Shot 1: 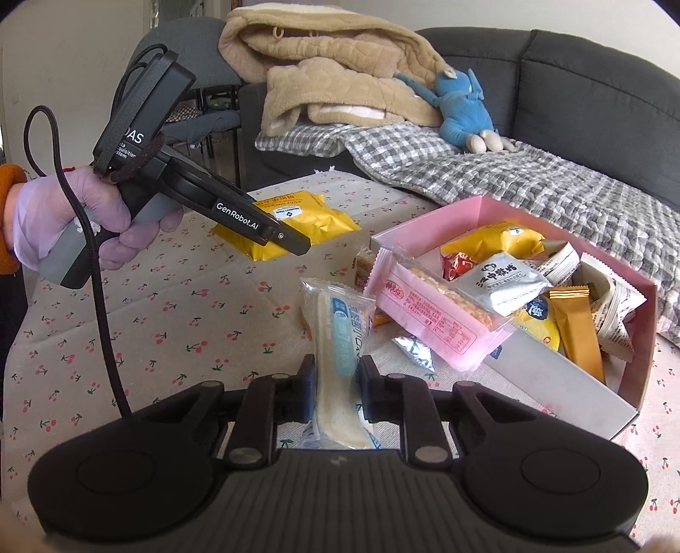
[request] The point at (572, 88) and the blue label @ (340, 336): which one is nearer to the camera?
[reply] The blue label @ (340, 336)
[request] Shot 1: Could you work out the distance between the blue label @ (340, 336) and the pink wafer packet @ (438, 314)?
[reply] Around 3.0 inches
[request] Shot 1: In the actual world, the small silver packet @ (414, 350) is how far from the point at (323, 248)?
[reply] Around 7.5 inches
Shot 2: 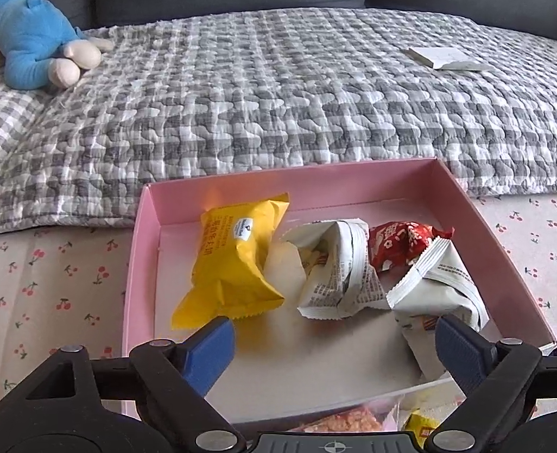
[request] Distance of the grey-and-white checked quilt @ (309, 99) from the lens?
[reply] Around 15.2 inches
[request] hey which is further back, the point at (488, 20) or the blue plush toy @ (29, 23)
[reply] The point at (488, 20)
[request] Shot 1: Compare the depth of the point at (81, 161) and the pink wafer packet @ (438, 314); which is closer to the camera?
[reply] The pink wafer packet @ (438, 314)
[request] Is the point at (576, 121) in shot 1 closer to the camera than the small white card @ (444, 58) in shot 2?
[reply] Nope
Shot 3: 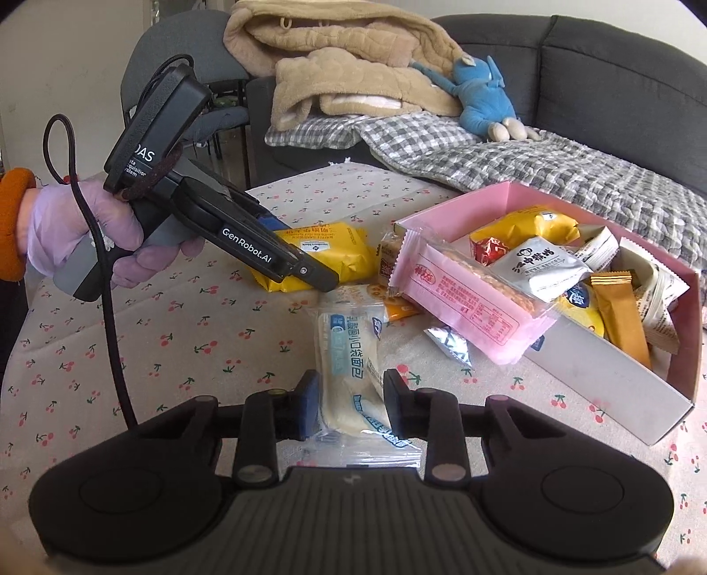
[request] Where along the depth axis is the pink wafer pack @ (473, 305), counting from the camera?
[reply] Around 6.8 inches
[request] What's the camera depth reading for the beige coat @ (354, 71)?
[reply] Around 26.1 inches
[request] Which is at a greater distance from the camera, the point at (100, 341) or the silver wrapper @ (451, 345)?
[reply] The point at (100, 341)
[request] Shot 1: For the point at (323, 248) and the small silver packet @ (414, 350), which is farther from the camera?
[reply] The point at (323, 248)
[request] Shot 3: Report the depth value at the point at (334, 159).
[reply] Around 25.8 inches
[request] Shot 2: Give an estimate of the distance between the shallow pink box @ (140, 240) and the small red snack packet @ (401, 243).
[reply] Around 7.3 inches
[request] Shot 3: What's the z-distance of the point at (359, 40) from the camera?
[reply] Around 27.8 inches
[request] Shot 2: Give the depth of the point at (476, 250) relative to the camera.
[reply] Around 11.1 inches
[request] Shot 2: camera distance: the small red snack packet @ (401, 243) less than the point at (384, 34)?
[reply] Yep
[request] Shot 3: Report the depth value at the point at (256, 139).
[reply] Around 39.4 inches
